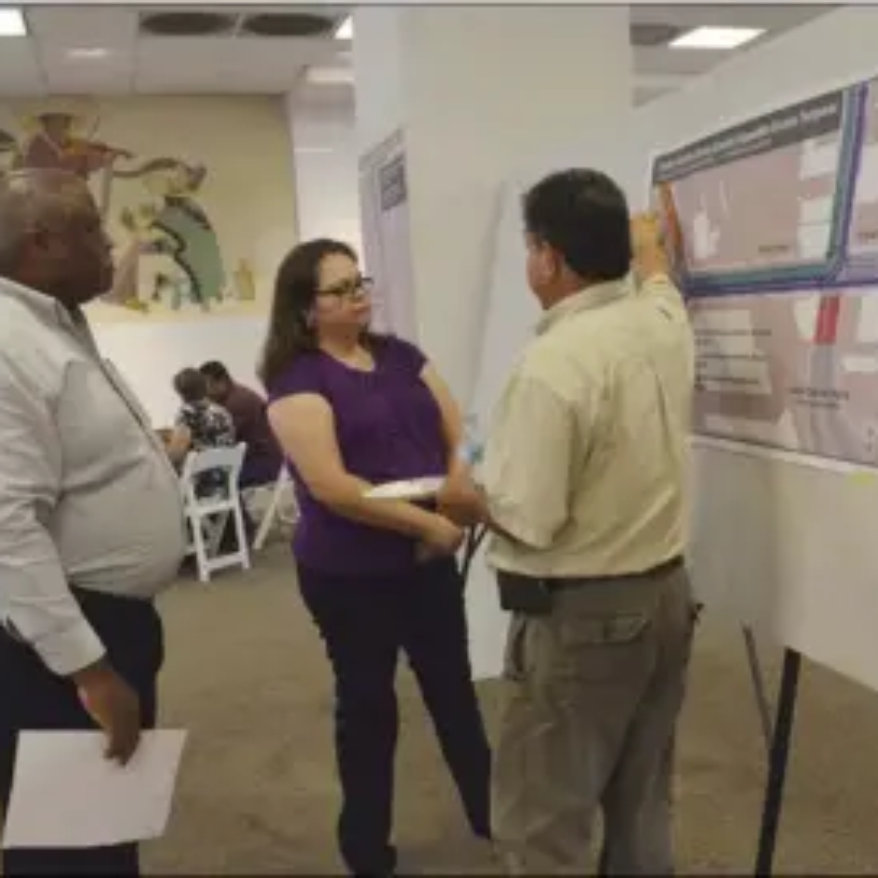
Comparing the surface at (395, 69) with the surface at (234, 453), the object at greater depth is the surface at (395, 69).
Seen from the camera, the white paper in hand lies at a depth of 9 ft.
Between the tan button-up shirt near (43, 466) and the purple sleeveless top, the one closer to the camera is the tan button-up shirt.
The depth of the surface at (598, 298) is 9 ft.
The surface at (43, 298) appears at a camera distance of 9 ft.
